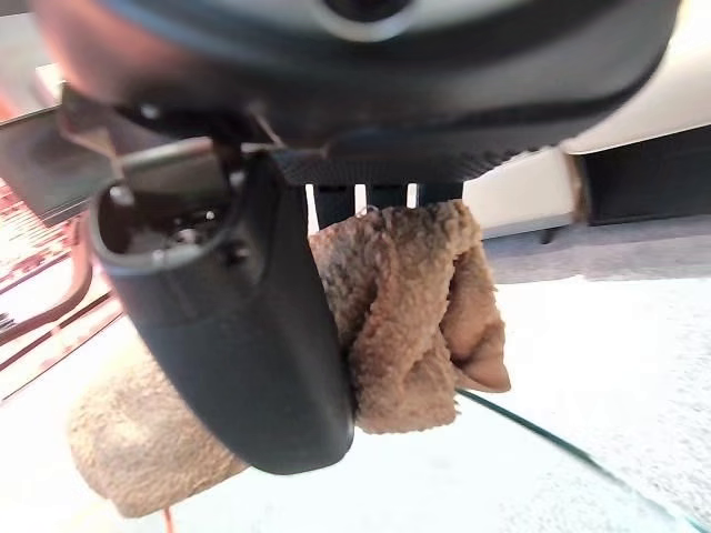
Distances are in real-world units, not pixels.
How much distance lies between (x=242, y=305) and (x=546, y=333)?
2.372 ft

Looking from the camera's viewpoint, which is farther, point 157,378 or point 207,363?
point 157,378

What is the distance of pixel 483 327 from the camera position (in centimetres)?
9.8

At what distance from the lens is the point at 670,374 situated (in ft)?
1.556

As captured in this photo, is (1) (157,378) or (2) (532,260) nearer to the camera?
(1) (157,378)

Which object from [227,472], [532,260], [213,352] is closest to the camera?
[213,352]

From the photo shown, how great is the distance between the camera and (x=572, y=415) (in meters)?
0.499

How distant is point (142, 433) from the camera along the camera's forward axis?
0.111 meters

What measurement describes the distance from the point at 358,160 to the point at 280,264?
0.086ft

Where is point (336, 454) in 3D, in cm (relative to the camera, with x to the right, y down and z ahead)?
(-0.5, 5.0, 9.3)

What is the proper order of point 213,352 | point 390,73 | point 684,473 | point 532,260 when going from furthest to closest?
point 532,260, point 684,473, point 213,352, point 390,73

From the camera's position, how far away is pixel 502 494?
459mm

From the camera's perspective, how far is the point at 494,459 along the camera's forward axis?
503 mm

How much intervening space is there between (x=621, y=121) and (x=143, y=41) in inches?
30.86

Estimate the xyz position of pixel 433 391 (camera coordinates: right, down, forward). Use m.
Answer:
(0.022, 0.031, 0.089)

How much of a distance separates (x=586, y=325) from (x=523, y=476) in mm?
314

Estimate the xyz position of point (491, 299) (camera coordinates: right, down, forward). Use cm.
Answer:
(4.1, 0.7, 9.9)

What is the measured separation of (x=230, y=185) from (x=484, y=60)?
0.144 feet

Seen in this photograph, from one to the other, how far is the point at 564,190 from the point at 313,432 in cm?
84.3

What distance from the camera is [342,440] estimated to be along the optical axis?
0.093 m

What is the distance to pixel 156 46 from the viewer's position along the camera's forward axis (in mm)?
45

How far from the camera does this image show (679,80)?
0.507 m

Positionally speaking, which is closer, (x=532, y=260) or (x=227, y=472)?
(x=227, y=472)
